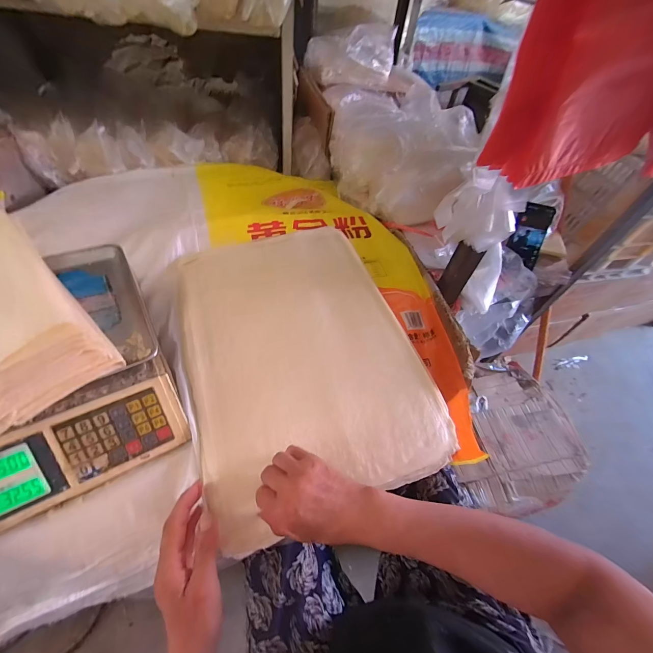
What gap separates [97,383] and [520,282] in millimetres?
777

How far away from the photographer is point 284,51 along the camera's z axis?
0.668 meters

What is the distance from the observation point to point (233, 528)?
1.124 ft

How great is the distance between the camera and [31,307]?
0.958 feet

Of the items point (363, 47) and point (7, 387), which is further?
point (363, 47)

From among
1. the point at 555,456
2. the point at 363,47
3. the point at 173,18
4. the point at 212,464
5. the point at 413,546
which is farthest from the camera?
the point at 363,47

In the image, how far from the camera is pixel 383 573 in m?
0.465

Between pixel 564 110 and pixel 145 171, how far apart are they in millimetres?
845

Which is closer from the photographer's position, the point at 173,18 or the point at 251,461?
the point at 251,461

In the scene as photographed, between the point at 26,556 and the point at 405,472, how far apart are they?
0.447 meters

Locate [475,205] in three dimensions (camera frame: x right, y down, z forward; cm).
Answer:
(19.7, -16.0, 39.6)

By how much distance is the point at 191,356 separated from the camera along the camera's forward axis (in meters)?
0.454

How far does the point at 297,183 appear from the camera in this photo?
825mm

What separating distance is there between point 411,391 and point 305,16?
1.324m

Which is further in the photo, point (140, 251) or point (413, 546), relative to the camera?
point (140, 251)

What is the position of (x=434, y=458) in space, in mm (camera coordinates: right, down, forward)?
(150, 184, 418)

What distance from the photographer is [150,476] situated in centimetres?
37.8

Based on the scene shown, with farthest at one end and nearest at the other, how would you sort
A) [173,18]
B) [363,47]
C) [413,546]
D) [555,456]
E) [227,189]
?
[363,47] → [555,456] → [227,189] → [173,18] → [413,546]

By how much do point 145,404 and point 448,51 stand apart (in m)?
2.355

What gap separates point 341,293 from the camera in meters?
0.538

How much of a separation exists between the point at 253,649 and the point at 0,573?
306 millimetres

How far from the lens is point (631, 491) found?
3.674 feet

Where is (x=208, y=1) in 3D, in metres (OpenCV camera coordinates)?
(-0.220, -0.607, 0.559)
